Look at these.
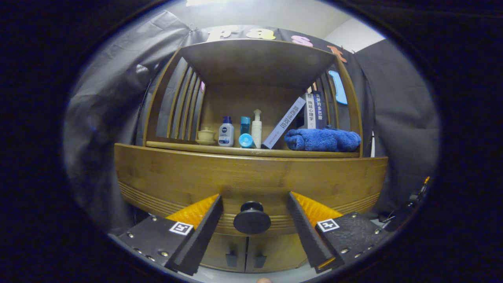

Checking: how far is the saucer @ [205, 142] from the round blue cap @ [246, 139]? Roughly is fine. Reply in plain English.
The round blue cap @ [246, 139] lies at a distance from the saucer @ [205, 142] of about 28 cm.
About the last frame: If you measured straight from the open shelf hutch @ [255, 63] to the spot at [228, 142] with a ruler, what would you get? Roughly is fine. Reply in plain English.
Measured in 3D, the distance from the open shelf hutch @ [255, 63] to the spot at [228, 142] is 39 cm.
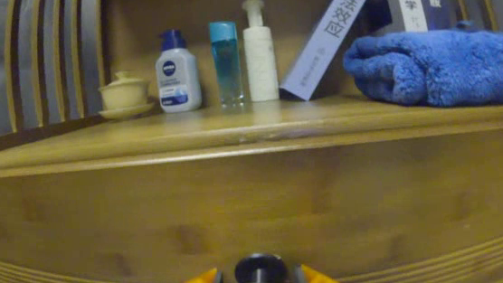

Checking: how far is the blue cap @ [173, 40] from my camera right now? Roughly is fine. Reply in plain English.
Looking through the camera, the blue cap @ [173, 40] is about 40 cm away.
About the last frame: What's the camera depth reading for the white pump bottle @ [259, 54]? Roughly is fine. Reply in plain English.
The camera is separated from the white pump bottle @ [259, 54] by 42 cm.
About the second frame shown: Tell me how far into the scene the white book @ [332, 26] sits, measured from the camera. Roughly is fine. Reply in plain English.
From the lens, the white book @ [332, 26] is about 31 cm away.
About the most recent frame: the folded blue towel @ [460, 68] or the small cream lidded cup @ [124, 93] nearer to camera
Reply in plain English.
When the folded blue towel @ [460, 68] and the small cream lidded cup @ [124, 93] are compared by distance to the camera, the closer is the folded blue towel.
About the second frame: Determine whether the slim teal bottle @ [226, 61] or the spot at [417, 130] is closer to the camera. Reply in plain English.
Of the slim teal bottle @ [226, 61] and the spot at [417, 130], the one in front from the camera's view is the spot at [417, 130].
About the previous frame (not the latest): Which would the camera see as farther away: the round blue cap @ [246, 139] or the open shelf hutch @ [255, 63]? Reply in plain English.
Of the round blue cap @ [246, 139] and the open shelf hutch @ [255, 63], the more remote from the camera is the open shelf hutch.
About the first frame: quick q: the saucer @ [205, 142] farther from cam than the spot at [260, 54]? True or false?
true
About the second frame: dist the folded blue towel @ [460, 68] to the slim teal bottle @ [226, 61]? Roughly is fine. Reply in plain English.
Straight-line distance, the folded blue towel @ [460, 68] to the slim teal bottle @ [226, 61]: 33 cm.
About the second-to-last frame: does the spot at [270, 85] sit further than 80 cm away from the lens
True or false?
false
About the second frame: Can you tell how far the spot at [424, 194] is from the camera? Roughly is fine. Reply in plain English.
Looking through the camera, the spot at [424, 194] is about 14 cm away.
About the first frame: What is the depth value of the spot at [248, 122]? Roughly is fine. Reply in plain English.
The z-distance from the camera to the spot at [248, 122] is 51 cm.
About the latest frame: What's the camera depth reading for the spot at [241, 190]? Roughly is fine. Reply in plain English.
From where the picture was taken, the spot at [241, 190] is about 14 cm away.
